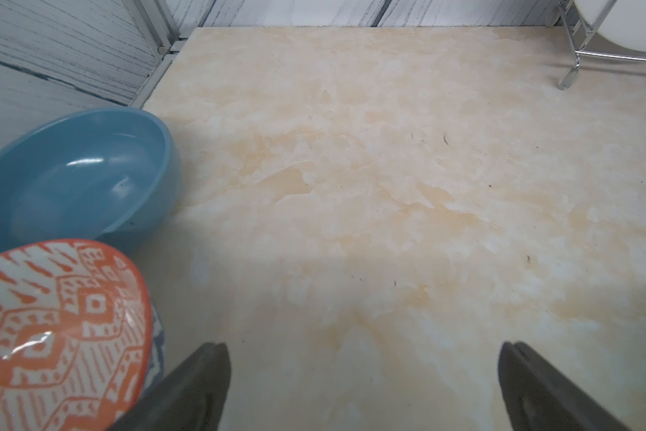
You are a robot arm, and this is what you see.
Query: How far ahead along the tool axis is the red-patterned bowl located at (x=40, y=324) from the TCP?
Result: ~3.6 cm
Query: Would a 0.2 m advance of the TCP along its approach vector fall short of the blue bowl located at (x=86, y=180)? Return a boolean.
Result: false
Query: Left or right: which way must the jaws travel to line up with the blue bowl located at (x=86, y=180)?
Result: left
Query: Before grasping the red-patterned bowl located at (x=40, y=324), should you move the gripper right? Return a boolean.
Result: false
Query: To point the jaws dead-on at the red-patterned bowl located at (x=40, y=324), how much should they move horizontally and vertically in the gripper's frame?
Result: left: 15.3 cm, down: 3.3 cm
